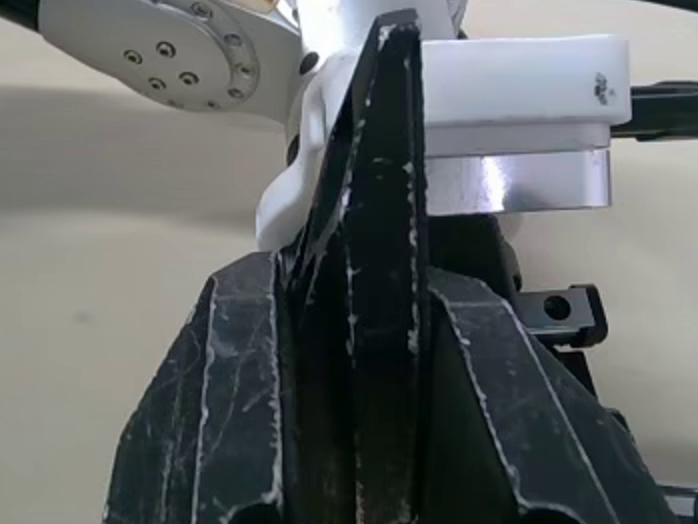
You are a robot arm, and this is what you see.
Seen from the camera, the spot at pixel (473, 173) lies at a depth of 11.6cm.
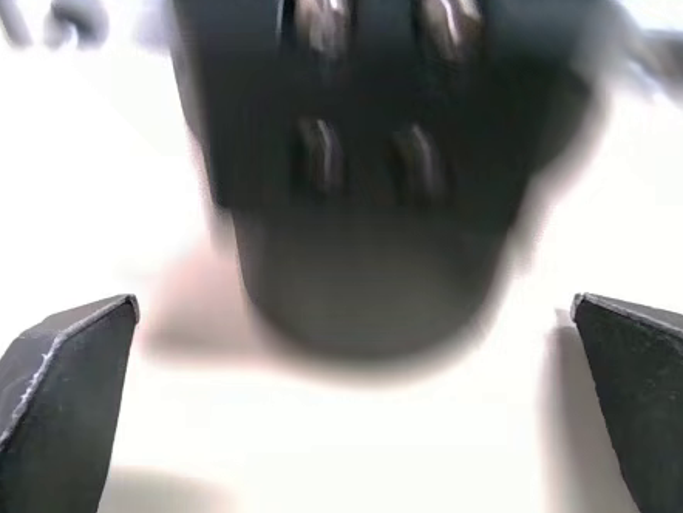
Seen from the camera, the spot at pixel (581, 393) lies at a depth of 9.7cm.
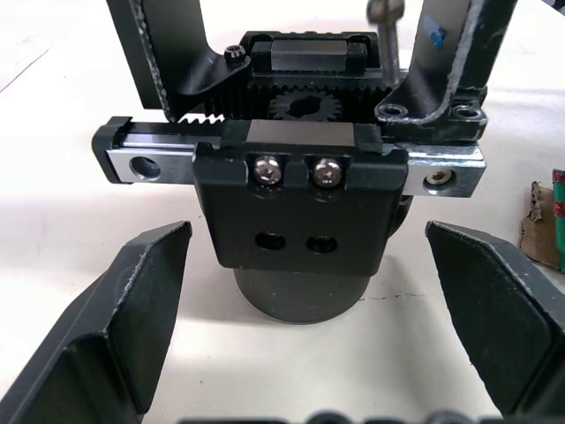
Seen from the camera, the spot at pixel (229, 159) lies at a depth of 6.4cm.
